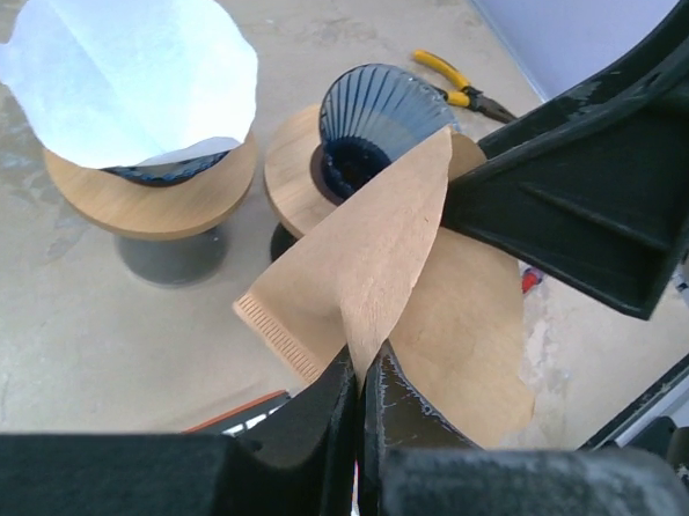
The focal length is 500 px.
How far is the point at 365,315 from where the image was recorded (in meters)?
0.130

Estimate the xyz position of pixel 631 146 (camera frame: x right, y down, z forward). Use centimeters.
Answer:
(7.6, -3.0, 12.4)

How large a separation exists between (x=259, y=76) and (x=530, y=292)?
1.211ft

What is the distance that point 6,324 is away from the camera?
392 mm

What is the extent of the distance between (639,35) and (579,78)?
9.6 cm

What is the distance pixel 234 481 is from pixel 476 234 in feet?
0.449

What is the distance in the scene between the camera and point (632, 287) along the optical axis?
135 millimetres

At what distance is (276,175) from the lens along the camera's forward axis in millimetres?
328

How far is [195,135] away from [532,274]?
354 mm

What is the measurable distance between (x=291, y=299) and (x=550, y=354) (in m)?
0.405

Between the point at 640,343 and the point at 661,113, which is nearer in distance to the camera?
the point at 661,113

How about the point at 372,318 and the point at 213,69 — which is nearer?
the point at 372,318

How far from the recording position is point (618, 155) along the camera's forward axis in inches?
5.00

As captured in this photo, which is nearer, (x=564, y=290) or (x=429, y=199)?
(x=429, y=199)

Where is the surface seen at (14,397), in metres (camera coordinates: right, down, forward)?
(-0.233, 0.099, 0.374)

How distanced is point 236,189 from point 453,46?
43.5 centimetres

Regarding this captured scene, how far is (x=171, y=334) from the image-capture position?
16.29 inches

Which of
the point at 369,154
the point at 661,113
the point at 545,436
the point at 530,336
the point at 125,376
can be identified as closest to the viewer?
the point at 661,113

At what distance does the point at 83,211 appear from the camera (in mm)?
294

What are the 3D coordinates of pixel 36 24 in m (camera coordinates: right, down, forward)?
(-0.138, -0.105, 0.239)

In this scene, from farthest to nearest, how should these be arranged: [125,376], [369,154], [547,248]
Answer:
1. [125,376]
2. [369,154]
3. [547,248]

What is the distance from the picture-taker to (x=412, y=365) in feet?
0.491

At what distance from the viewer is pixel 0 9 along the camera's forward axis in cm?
49.8
